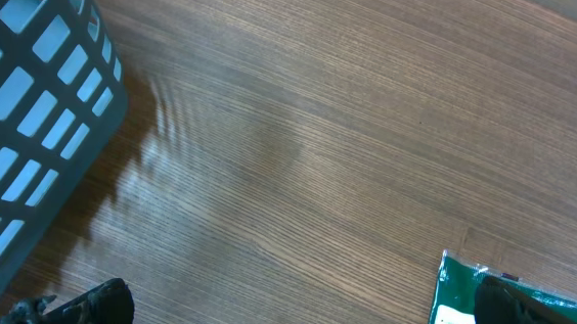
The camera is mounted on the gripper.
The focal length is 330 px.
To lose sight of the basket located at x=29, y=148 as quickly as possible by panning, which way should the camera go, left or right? Right.
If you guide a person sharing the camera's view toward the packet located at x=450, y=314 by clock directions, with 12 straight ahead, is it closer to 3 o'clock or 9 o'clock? 3 o'clock.
